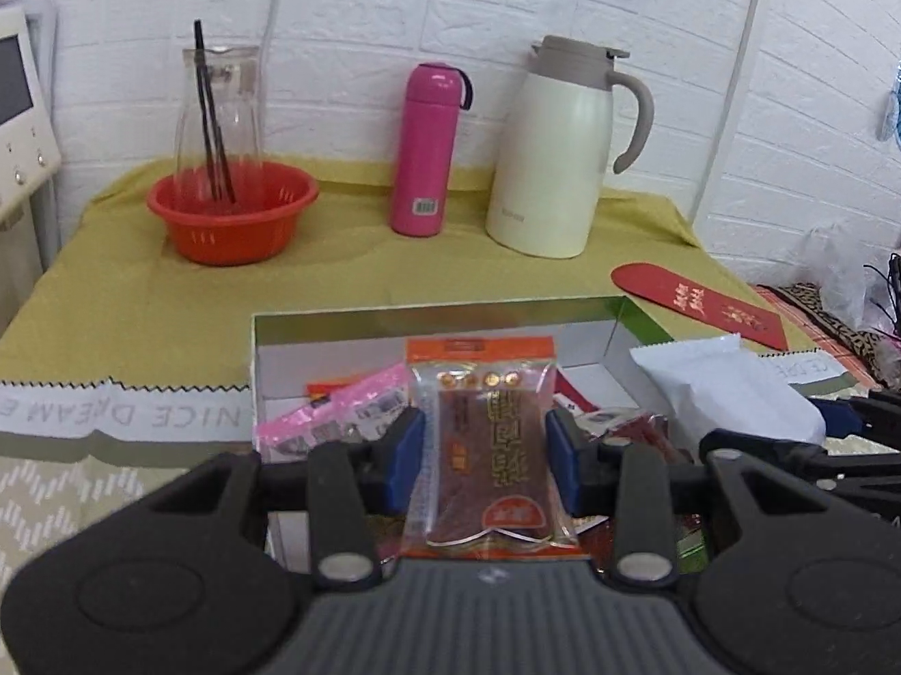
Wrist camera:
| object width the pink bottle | 6.2 centimeters. |
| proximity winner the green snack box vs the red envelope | The green snack box. |
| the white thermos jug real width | 14.9 centimeters. |
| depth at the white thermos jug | 55.3 centimeters. |
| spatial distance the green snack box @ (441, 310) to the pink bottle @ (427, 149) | 27.8 centimeters. |
